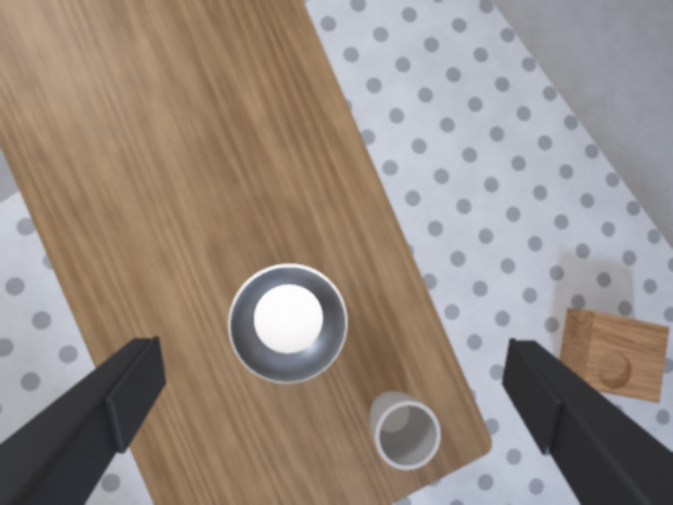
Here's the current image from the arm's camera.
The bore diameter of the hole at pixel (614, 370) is 4 cm.
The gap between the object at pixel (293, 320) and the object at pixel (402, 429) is 6 cm.
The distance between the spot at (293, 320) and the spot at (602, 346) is 31 cm.
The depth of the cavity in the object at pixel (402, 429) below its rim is 6 cm.
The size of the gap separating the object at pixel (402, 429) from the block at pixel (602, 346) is 16 cm.
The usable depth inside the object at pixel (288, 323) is 4 cm.
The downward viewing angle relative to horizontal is 82°.
